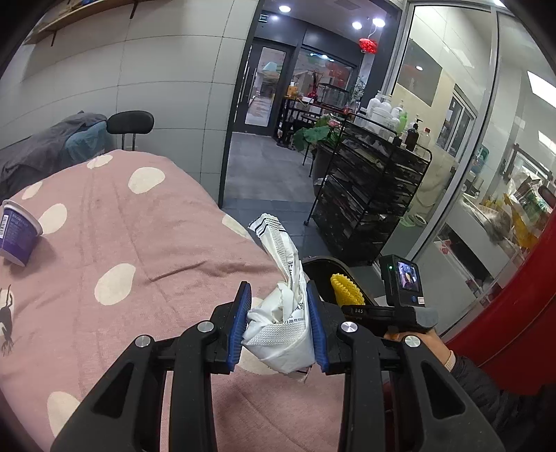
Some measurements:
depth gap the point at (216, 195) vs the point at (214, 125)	0.32 m.
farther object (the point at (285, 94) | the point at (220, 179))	The point at (285, 94).
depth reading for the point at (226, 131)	1.18 m.
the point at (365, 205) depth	1.05 m.
